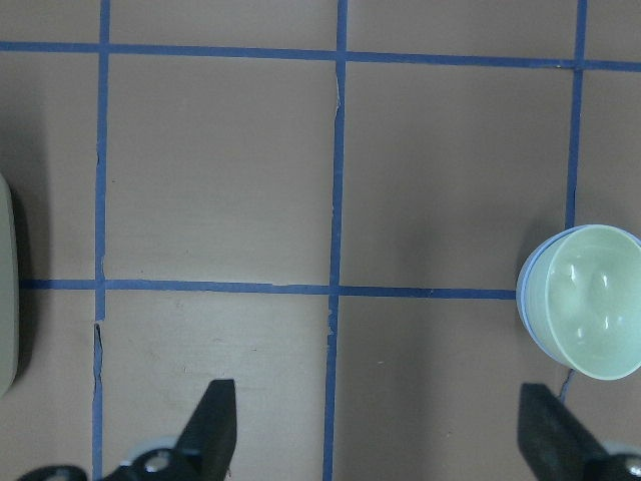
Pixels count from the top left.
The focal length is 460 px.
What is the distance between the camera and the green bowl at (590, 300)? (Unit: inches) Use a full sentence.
From the viewpoint of this photo, the green bowl at (590, 300) is 18.5 in away.
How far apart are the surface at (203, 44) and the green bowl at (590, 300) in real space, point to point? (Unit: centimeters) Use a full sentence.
A straight line from the surface at (203, 44) to the green bowl at (590, 300) would be 47.1 cm long.
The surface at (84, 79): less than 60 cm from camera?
yes
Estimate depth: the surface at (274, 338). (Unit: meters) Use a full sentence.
The depth of the surface at (274, 338) is 0.485 m.
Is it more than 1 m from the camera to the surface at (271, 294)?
no
